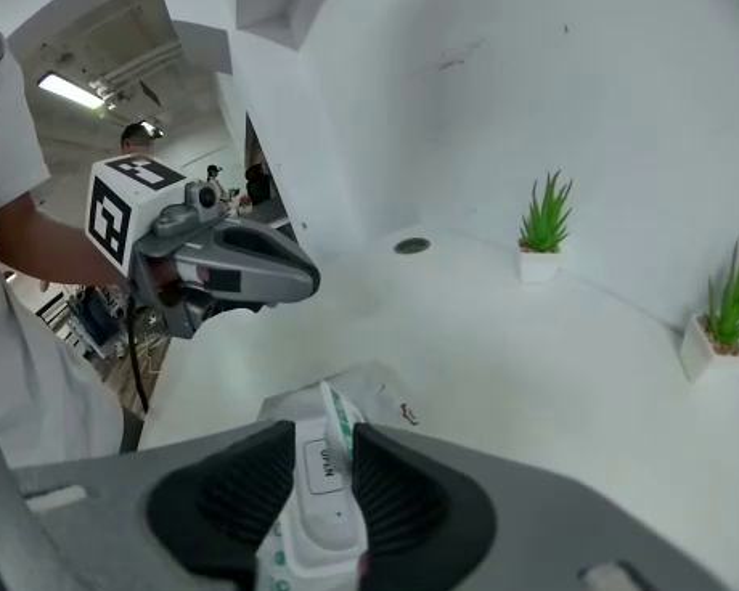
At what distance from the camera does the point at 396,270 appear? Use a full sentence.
From the viewpoint of this photo, the point at 396,270 is 41 centimeters away.

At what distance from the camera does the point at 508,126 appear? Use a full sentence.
From the viewpoint of this photo, the point at 508,126 is 27 centimeters away.

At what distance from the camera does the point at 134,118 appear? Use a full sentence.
From the viewpoint of this photo, the point at 134,118 is 271 centimeters away.

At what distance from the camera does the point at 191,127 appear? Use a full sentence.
From the viewpoint of this photo, the point at 191,127 is 368 centimeters away.

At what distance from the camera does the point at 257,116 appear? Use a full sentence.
From the viewpoint of this photo, the point at 257,116 is 64 centimeters away.

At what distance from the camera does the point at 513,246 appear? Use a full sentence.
From the viewpoint of this photo, the point at 513,246 is 37 centimeters away.

